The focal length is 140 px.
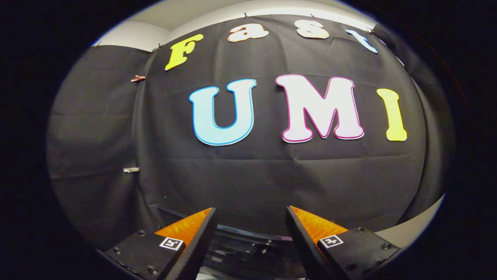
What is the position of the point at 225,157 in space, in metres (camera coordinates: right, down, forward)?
(-0.092, 0.083, 0.567)

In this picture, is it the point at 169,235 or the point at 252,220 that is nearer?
the point at 169,235

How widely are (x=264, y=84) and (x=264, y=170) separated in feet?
1.327

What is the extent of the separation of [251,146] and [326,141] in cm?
29.0

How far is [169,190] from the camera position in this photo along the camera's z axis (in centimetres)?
64.3

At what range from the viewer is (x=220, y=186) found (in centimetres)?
56.5

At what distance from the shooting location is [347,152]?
0.447 m

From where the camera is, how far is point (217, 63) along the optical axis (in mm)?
617

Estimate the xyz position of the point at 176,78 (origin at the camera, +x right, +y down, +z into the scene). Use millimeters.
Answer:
(-422, -426, 677)

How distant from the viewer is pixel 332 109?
18.63 inches

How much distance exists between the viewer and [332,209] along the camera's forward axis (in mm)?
434

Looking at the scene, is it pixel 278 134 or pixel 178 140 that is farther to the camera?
pixel 178 140

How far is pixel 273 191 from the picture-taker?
508mm

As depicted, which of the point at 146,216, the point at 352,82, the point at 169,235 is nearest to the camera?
the point at 169,235

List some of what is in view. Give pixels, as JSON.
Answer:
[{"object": "washing machine", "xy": [248, 253]}]

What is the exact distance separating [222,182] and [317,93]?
1.906 ft

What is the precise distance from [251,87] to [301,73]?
233 mm

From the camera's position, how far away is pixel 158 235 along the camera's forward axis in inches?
2.44
